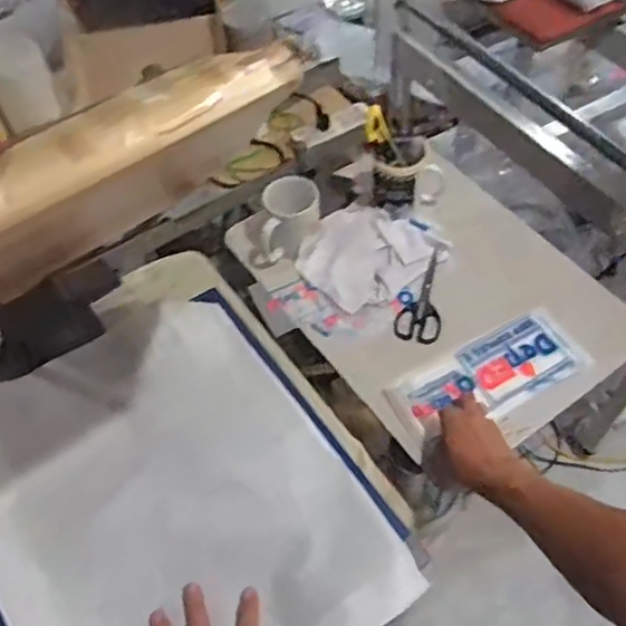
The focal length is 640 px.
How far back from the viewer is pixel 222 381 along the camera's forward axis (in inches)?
28.50

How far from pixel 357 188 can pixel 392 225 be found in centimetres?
11.3

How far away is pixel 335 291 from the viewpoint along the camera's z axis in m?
0.95

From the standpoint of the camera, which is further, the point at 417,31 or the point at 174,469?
the point at 417,31

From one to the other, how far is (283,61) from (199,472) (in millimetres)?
464

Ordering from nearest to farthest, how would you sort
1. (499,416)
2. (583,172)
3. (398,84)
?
1. (499,416)
2. (583,172)
3. (398,84)

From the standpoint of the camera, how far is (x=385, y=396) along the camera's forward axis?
0.85 meters

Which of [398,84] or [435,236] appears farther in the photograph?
[398,84]

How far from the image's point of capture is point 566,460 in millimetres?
1574

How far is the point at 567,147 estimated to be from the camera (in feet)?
3.82

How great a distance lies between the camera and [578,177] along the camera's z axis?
115.6 centimetres

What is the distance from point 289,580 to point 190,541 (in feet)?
0.38

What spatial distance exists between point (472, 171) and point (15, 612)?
1.60 meters

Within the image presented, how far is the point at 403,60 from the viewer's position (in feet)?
4.75

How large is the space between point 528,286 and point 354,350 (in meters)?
0.33

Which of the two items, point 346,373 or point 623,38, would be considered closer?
point 346,373

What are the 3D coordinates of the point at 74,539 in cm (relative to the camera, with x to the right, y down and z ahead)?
(-23.7, 22.6, 63.7)

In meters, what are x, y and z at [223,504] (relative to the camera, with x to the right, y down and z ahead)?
(-0.094, 0.204, 0.675)

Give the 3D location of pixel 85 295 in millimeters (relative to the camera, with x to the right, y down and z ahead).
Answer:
(-318, -24, 917)

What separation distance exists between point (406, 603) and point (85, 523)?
329 millimetres

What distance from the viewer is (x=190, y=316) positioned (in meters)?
0.77

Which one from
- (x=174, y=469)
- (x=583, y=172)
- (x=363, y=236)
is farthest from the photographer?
(x=583, y=172)

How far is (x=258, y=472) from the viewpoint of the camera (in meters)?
0.69
